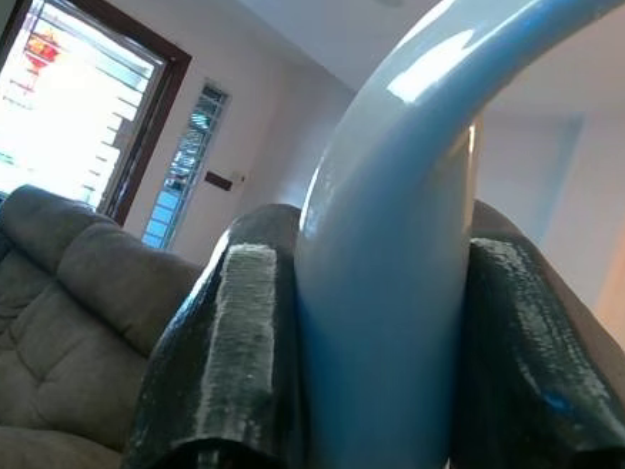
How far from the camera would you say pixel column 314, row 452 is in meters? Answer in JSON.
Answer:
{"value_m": 0.073}
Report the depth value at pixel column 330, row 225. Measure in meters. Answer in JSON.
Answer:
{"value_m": 0.066}
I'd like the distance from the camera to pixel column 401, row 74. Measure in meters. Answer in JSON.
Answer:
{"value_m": 0.067}
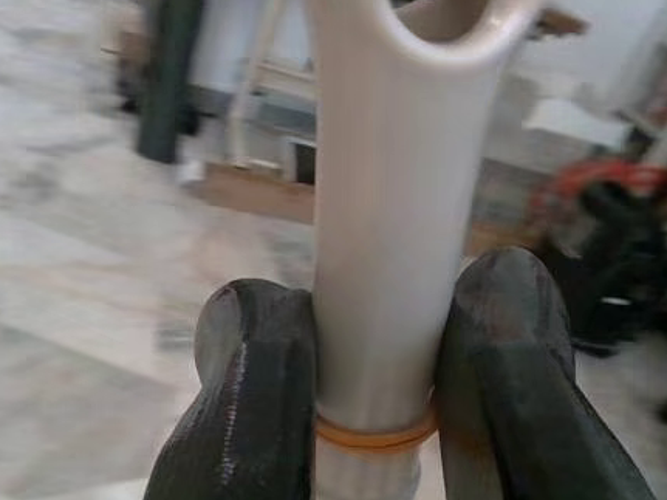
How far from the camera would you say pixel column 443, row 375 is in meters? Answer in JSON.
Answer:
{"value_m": 0.092}
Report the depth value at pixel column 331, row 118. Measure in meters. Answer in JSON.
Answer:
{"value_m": 0.073}
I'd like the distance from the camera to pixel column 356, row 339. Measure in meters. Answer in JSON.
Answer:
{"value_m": 0.087}
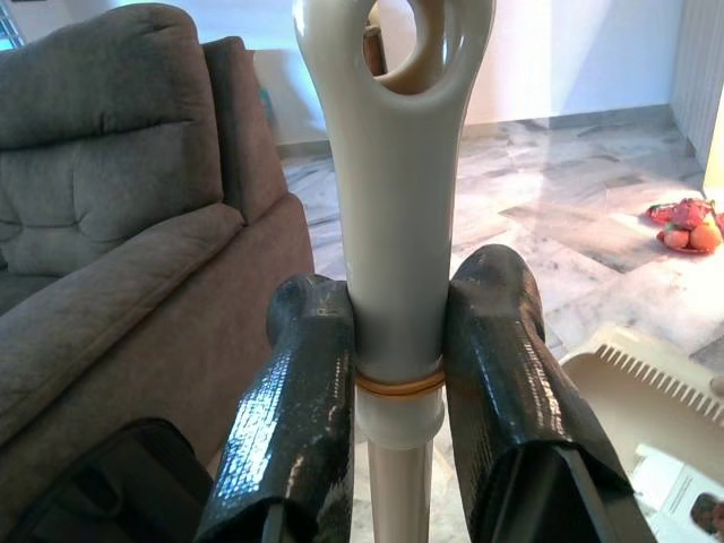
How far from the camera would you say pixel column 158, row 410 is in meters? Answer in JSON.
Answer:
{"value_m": 0.805}
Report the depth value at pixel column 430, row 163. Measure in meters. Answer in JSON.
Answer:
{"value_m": 0.072}
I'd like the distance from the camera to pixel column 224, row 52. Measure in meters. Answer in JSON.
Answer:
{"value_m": 0.945}
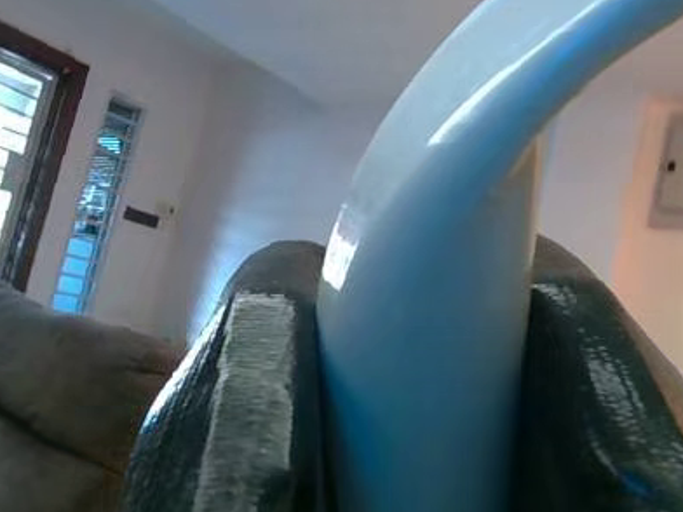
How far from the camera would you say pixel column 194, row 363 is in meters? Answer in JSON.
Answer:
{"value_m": 0.066}
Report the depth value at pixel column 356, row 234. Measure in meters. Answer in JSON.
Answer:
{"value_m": 0.067}
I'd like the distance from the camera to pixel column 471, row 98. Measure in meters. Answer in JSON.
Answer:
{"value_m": 0.062}
